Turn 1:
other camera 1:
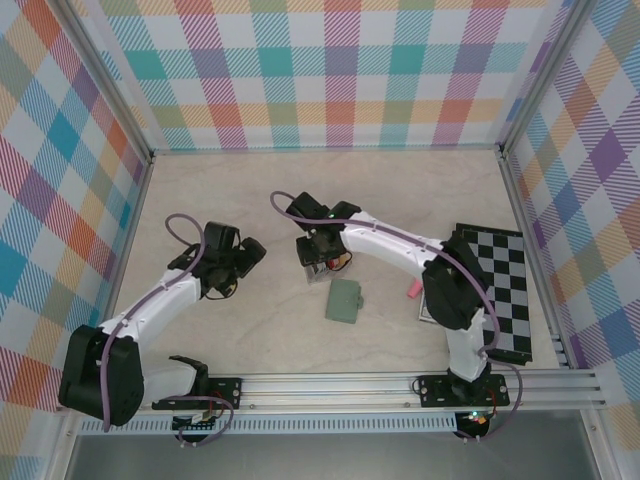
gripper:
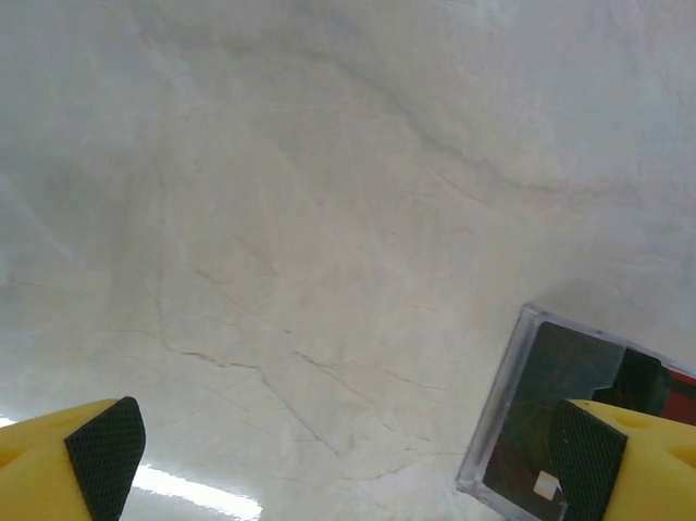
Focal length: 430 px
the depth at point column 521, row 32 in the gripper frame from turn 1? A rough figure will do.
0.20 meters

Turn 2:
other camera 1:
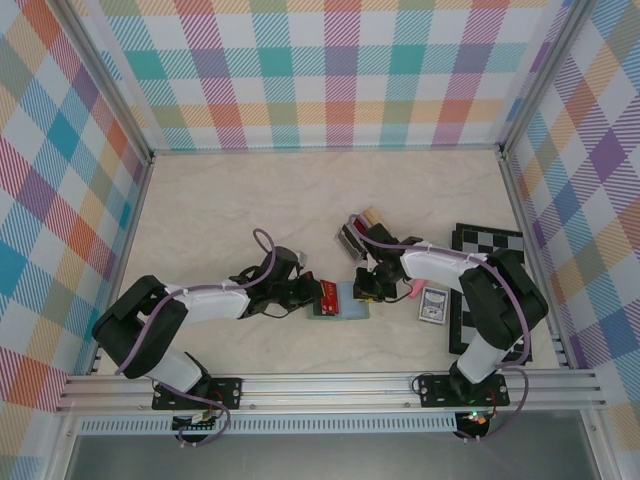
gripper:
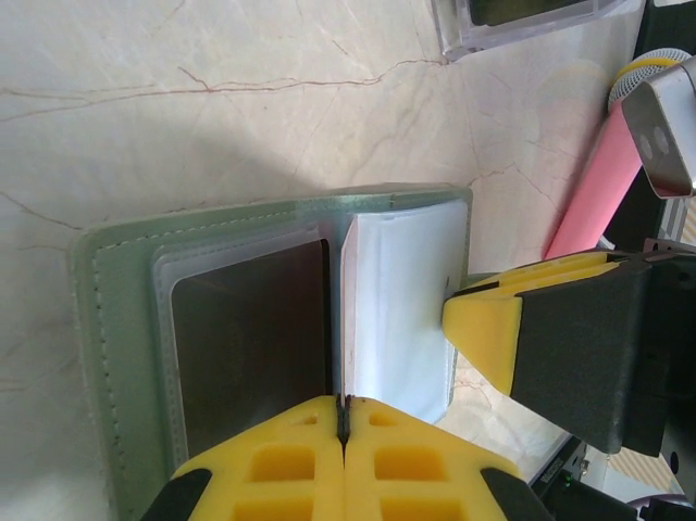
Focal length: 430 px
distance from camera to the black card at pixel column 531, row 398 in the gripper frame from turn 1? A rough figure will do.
0.22 meters

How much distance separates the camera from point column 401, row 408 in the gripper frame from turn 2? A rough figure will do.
0.16 meters

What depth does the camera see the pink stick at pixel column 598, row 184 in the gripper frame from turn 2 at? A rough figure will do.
0.27 meters

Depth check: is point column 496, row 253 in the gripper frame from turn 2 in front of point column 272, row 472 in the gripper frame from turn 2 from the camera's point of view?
no

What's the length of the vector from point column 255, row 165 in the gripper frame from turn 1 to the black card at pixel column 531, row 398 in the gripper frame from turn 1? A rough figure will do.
0.18 meters

